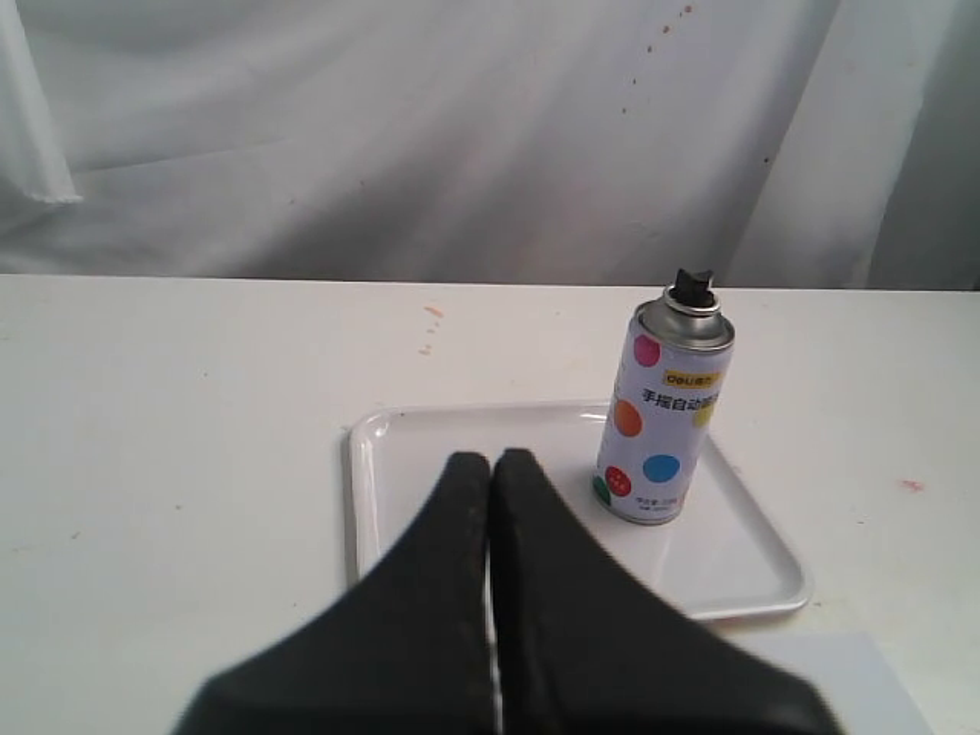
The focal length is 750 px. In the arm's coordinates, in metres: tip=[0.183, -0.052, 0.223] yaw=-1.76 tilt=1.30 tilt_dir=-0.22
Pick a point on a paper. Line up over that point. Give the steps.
Paper: pixel (858, 674)
Spot straight below the gripper: below the image
Error right in the image ≈ 0.230 m
Error up in the image ≈ 0.144 m
Image right, in the arm's axes = (cos(yaw), sin(yaw)) = (cos(-1.76), sin(-1.76)) = (-0.188, -0.982)
Image up, in the arm's axes = (-sin(yaw), cos(yaw)) = (0.982, -0.188)
Move = error right × image right + error up × image up = 0.230 × (-0.188, -0.982) + 0.144 × (0.982, -0.188) = (0.098, -0.253) m
Target = tip + move = (0.183, -0.052) + (0.098, -0.253) = (0.281, -0.305) m
Distance to move = √(0.098² + (-0.253)²) = 0.271 m
Already lined up (within 0.02 m)? 0.271 ≥ 0.02, so no
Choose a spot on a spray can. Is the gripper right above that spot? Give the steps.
Spray can: pixel (662, 423)
Spot straight below the gripper: below the image
Error right in the image ≈ 0.127 m
Error up in the image ≈ 0.252 m
Image right, in the arm's axes = (cos(yaw), sin(yaw)) = (cos(-1.76), sin(-1.76)) = (-0.188, -0.982)
Image up, in the arm's axes = (-sin(yaw), cos(yaw)) = (0.982, -0.188)
Move = error right × image right + error up × image up = 0.127 × (-0.188, -0.982) + 0.252 × (0.982, -0.188) = (0.224, -0.172) m
Target = tip + move = (0.183, -0.052) + (0.224, -0.172) = (0.407, -0.224) m
Distance to move = √(0.224² + (-0.172)²) = 0.282 m
Lined up (within 0.02 m)? 0.282 ≥ 0.02, so no
